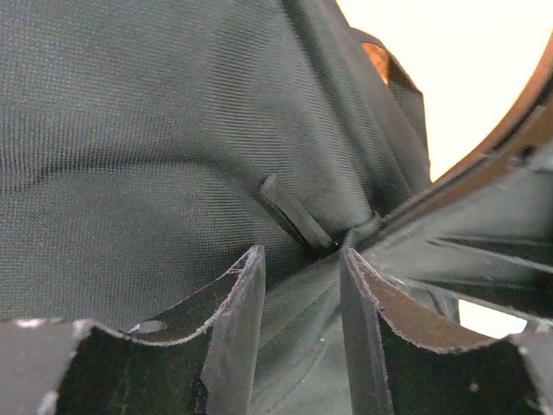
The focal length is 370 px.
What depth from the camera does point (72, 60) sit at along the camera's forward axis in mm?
116

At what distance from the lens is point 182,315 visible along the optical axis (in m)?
0.082

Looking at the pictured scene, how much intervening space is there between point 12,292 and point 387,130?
15.6 cm

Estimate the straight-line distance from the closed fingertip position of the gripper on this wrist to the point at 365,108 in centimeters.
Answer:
6.8

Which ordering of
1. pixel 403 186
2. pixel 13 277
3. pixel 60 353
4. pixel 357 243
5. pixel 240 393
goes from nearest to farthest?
pixel 60 353 → pixel 240 393 → pixel 13 277 → pixel 357 243 → pixel 403 186

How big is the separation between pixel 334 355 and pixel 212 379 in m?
0.125

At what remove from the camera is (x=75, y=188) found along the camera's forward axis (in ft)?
0.413

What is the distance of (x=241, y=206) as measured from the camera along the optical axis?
0.462ft

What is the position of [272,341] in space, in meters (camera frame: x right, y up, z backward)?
(-0.001, -0.053, -0.147)

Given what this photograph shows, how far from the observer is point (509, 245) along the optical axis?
132 mm

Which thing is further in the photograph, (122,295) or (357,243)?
(357,243)

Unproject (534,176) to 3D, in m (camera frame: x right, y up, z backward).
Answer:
(0.086, 0.010, -0.117)

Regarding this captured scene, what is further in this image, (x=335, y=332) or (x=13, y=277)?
(x=335, y=332)

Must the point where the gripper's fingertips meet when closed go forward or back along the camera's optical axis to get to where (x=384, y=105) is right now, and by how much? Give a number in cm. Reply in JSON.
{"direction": "forward", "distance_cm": 2.2}

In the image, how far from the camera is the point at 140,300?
5.40 inches

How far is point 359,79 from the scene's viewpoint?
0.155m

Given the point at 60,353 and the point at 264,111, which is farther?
the point at 264,111

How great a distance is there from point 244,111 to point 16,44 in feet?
0.222

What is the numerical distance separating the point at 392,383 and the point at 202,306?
0.148ft

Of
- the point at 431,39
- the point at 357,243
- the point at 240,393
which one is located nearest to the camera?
the point at 240,393

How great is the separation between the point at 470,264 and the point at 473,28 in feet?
0.723

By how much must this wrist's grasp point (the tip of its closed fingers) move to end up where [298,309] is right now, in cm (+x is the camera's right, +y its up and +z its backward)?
(-0.1, -2.2, -0.2)

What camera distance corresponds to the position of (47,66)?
11.4 cm

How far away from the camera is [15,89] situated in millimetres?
111

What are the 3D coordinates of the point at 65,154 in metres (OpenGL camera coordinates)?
(-0.066, 0.017, -0.121)

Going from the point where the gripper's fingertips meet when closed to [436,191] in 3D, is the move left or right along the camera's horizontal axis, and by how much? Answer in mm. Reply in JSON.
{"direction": "right", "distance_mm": 54}

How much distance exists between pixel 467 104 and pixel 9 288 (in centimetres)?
29.6
